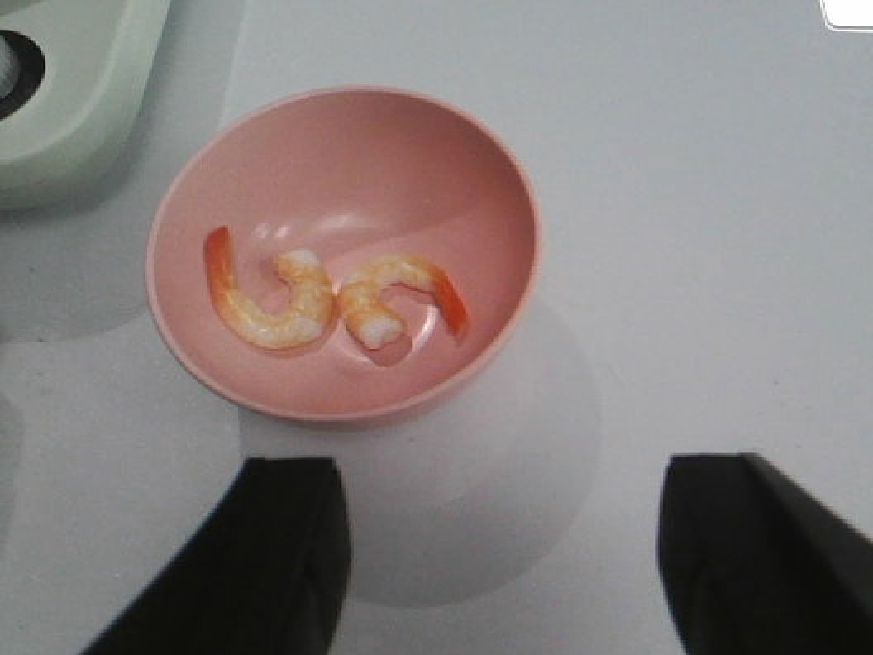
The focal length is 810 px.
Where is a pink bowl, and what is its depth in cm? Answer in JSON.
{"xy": [354, 174], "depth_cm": 33.0}
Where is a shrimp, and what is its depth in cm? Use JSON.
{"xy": [288, 328], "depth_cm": 31.2}
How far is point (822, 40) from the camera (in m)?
0.402
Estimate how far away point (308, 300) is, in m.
0.317
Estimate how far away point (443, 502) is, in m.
0.296
